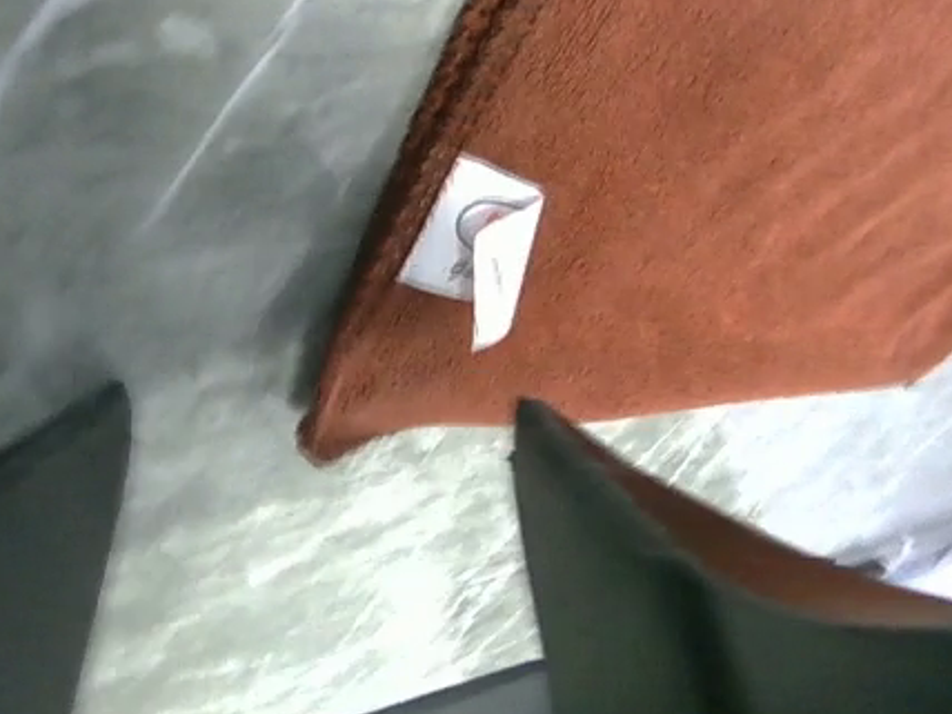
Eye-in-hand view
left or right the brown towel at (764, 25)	right
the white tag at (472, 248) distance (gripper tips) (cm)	4
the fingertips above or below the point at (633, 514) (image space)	above
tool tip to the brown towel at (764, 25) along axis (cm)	7
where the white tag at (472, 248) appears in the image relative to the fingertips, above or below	above
